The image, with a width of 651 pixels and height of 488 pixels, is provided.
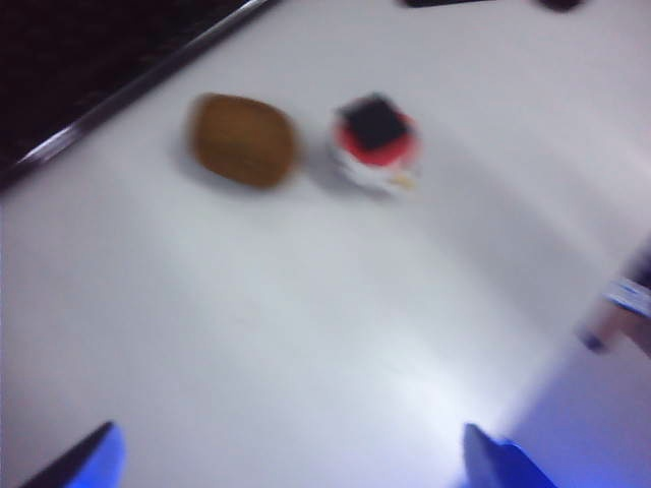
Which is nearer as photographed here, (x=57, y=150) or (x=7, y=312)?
(x=7, y=312)

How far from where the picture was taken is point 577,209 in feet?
1.157

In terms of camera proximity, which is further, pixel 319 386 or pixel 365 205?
pixel 365 205

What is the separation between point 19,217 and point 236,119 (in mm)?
152

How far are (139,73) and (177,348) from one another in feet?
0.629

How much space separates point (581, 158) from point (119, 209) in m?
0.350

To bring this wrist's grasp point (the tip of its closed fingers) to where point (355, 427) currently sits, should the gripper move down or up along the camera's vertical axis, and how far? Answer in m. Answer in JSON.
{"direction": "down", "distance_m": 0.069}

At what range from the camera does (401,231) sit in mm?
325

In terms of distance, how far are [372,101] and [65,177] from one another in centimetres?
20.9

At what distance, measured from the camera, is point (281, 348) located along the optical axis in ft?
0.926

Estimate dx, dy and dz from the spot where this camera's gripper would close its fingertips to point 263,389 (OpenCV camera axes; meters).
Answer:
(-0.032, 0.047, 0.177)

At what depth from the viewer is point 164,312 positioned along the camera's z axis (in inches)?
11.09

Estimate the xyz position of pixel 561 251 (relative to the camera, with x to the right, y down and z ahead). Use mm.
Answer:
(165, 5, 336)

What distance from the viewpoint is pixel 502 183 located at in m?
0.353

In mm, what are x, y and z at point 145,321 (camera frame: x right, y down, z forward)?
(-113, 46, 278)

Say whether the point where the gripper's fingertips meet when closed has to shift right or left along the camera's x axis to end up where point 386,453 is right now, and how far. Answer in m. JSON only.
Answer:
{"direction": "right", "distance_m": 0.039}

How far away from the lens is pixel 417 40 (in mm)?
404

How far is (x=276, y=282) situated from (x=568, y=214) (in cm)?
22.5

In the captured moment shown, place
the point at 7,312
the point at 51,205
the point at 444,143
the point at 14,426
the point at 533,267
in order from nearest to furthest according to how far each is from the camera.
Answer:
1. the point at 14,426
2. the point at 7,312
3. the point at 51,205
4. the point at 533,267
5. the point at 444,143

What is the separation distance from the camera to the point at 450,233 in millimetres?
330

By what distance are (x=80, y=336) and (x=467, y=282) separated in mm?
244

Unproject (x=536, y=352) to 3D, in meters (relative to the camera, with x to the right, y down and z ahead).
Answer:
(0.132, 0.070, 0.303)

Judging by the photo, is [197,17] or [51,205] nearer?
[51,205]

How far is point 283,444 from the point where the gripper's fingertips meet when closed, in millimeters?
184

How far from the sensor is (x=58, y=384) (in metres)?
0.259

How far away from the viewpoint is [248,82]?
0.360 meters

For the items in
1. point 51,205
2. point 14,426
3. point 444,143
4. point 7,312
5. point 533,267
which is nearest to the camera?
point 14,426
